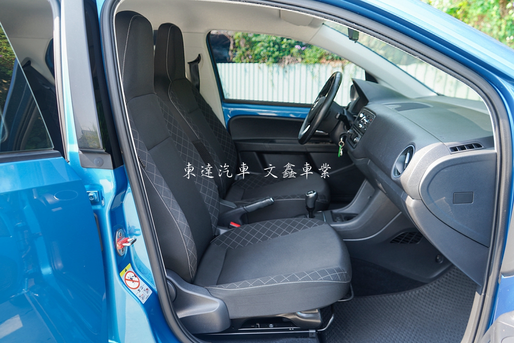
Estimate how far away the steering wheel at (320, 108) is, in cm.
186.3
